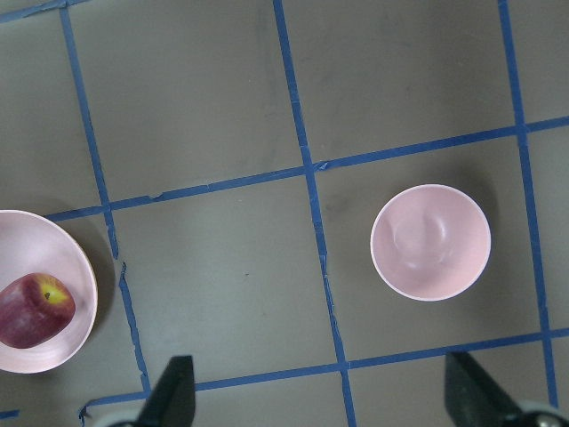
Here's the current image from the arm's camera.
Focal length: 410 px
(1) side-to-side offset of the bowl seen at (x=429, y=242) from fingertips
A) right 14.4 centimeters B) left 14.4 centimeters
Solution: A) right 14.4 centimeters
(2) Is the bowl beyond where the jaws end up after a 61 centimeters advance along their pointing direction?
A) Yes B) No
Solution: B) No
